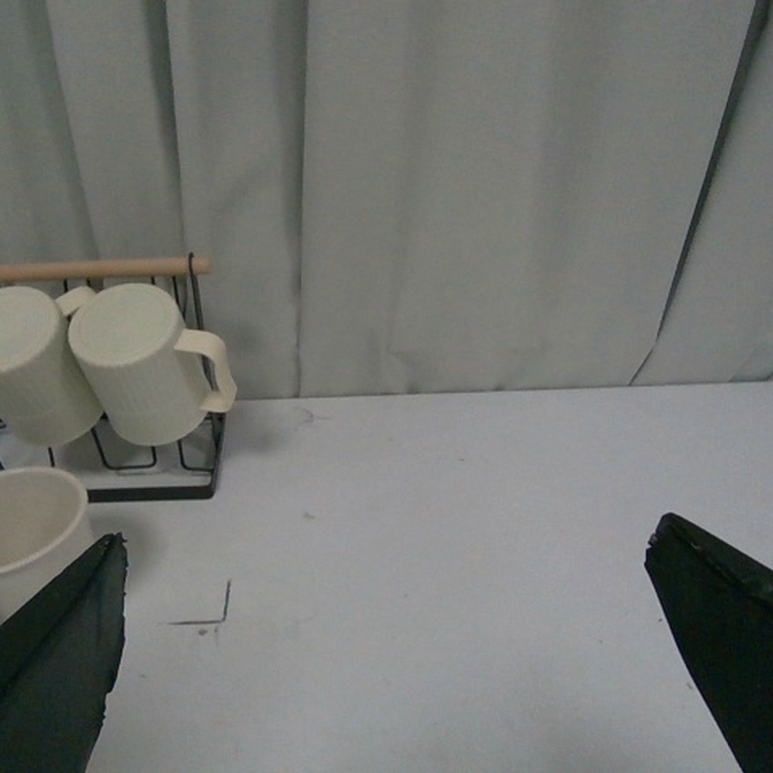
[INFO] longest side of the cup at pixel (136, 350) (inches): 5
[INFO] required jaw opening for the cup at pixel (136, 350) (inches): 3
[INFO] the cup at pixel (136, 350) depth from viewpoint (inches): 16
